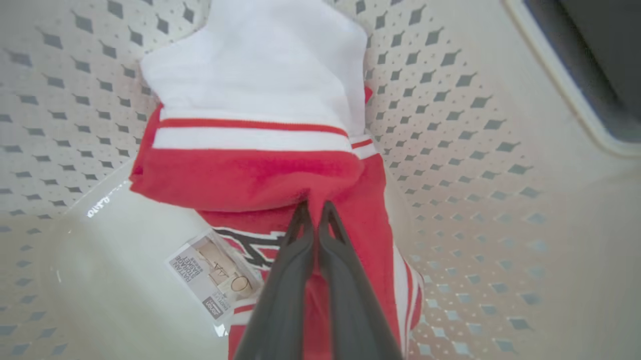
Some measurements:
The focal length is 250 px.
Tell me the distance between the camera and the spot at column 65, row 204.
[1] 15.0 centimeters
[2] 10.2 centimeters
1
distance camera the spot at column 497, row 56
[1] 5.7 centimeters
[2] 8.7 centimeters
2
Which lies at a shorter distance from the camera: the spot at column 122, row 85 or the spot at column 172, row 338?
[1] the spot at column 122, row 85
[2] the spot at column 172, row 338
1
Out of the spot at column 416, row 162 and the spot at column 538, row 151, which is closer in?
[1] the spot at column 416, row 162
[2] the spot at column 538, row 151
2
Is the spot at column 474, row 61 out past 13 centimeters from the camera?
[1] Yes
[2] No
2
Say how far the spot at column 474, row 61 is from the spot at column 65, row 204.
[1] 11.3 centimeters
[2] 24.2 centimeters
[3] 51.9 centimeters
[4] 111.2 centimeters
2
